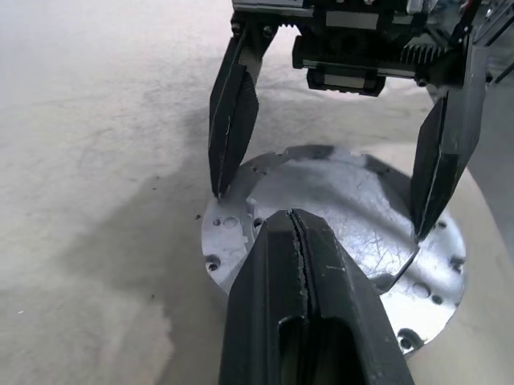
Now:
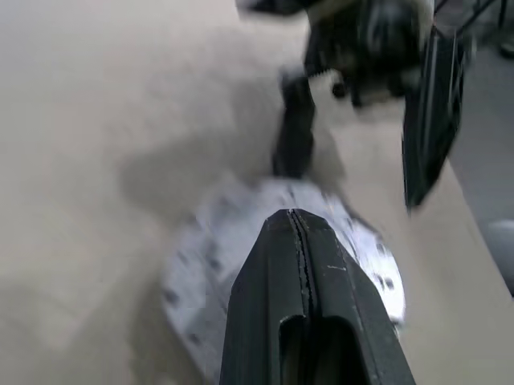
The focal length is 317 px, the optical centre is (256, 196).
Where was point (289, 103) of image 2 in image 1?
moved
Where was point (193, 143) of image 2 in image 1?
hidden
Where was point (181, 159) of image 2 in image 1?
hidden
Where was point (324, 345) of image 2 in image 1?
on the gripper
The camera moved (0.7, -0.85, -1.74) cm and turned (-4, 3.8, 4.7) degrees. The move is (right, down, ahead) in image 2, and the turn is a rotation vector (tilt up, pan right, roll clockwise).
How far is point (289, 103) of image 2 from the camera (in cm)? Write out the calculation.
Same point in image 1: it moved, so can't triangulate
Depth ≈ 18.6 cm
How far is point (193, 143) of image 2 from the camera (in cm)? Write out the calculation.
Same point in image 1: hidden, so can't triangulate
Depth ≈ 18.7 cm
